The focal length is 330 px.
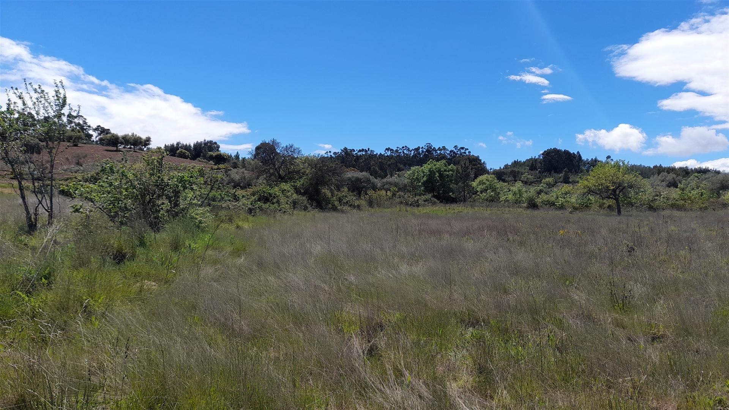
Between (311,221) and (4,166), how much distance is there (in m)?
8.48

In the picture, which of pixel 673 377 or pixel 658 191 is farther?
pixel 658 191

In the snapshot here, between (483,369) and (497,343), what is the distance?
1.42ft

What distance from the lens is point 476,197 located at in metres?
41.8

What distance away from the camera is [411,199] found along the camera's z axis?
3303 cm

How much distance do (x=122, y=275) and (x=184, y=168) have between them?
7177 mm

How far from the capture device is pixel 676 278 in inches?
196

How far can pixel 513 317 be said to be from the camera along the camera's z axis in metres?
3.64

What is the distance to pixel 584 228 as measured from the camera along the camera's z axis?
11883 mm

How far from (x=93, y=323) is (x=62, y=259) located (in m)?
1.92

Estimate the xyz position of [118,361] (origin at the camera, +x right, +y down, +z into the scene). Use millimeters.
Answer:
(-1794, 1144, 2396)

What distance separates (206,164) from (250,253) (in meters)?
16.0

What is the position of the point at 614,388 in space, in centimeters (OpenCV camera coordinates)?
(190, 140, 249)

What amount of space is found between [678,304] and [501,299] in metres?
1.97

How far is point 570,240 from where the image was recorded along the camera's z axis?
8.79m

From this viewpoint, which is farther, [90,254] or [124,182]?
[124,182]

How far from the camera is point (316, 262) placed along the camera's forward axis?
5.81 m

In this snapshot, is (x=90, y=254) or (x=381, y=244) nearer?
(x=90, y=254)

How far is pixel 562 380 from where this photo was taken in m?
2.55

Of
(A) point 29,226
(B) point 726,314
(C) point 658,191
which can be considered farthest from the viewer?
(C) point 658,191

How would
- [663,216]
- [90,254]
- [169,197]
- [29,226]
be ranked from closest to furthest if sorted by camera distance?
[90,254], [29,226], [169,197], [663,216]

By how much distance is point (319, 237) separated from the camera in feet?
27.9

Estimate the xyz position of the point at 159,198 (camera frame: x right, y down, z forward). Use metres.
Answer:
(-5.15, -0.16, 8.27)
